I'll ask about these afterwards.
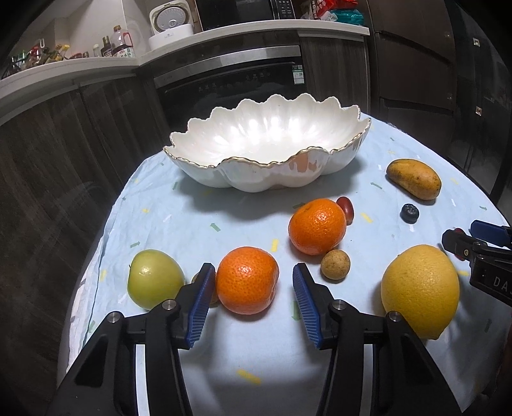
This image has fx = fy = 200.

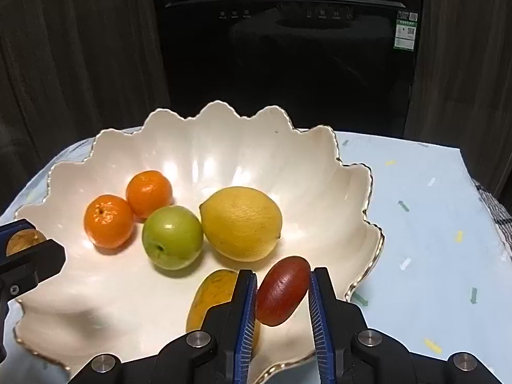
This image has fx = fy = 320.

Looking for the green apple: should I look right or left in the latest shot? left
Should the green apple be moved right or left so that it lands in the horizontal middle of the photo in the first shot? right
